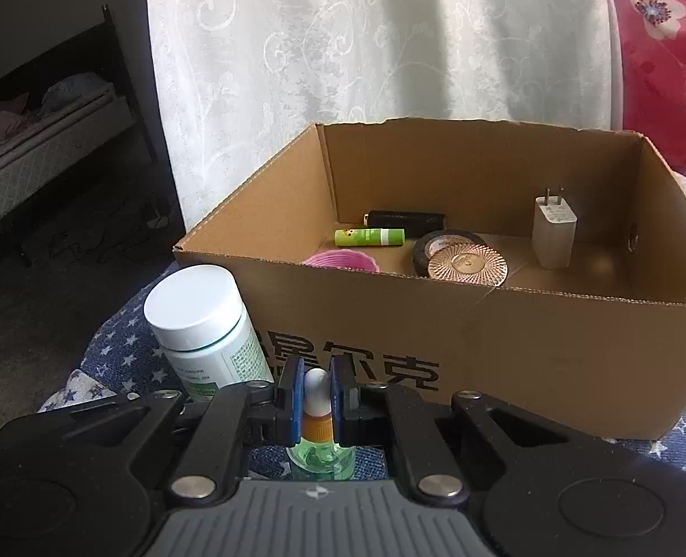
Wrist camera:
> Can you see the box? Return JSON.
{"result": true}
